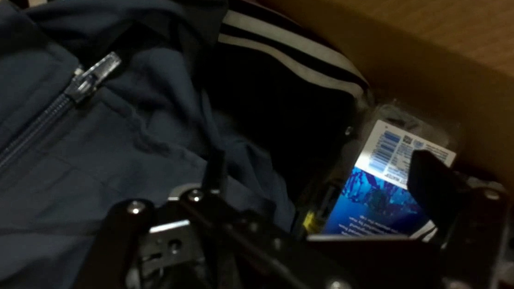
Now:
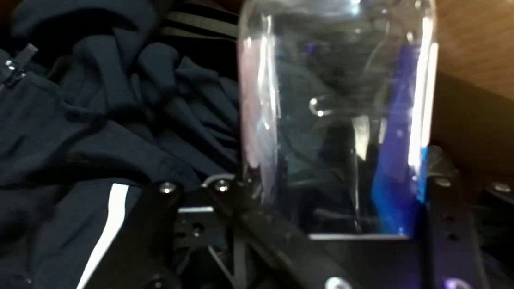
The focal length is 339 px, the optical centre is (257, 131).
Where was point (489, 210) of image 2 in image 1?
on the gripper
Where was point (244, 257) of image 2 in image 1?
on the gripper
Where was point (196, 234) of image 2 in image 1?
on the gripper
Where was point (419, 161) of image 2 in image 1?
moved
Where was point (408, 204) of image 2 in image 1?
moved
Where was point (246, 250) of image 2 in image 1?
on the gripper
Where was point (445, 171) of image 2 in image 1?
on the gripper
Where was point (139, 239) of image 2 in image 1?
on the gripper
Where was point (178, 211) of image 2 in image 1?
on the gripper
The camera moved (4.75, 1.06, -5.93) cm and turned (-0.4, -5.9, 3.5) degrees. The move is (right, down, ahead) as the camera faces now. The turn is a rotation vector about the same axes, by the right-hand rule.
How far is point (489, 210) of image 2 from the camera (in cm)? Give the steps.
In image 1: it moves with the camera, so can't triangulate
Estimated depth ≈ 11.1 cm
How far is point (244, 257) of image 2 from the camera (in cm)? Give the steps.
In image 1: it moves with the camera, so can't triangulate
Estimated depth ≈ 8.6 cm
